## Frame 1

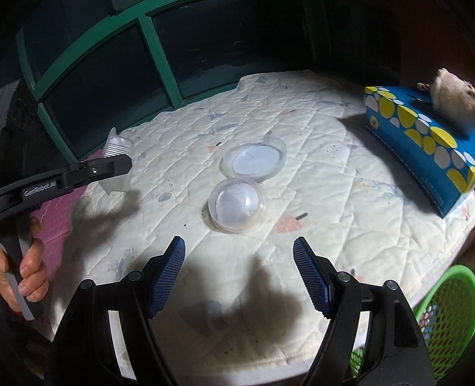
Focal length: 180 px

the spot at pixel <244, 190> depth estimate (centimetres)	20.2
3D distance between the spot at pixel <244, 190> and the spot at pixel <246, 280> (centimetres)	9.7
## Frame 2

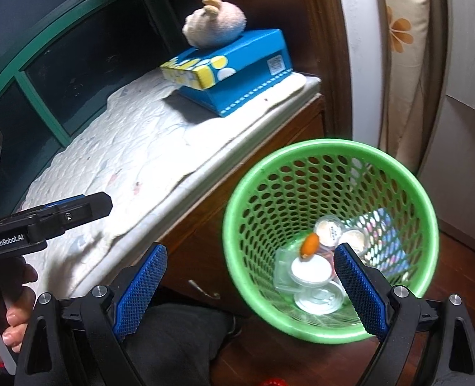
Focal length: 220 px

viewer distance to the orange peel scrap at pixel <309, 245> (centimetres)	37.1
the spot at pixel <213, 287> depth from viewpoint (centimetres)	41.5
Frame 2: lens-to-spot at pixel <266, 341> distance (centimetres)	58.9
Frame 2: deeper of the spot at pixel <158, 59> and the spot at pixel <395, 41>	spot at pixel <158, 59>
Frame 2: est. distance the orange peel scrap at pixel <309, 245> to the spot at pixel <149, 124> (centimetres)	38.7
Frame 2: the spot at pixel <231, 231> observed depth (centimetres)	25.5
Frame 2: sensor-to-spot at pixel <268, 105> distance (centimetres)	29.2
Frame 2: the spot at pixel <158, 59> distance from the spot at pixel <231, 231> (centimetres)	87.3
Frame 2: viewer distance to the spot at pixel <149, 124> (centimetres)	41.1
